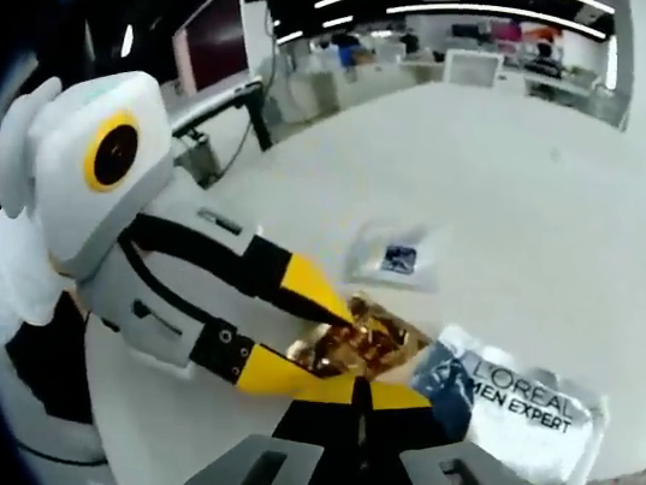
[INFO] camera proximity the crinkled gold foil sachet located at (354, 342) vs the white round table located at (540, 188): The crinkled gold foil sachet.
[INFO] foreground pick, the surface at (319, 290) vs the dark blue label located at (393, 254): The surface at (319, 290).
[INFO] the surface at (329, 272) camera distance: 179 mm.
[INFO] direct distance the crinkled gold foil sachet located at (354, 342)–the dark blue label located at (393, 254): 72 mm.
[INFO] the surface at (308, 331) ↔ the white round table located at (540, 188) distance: 260 mm.
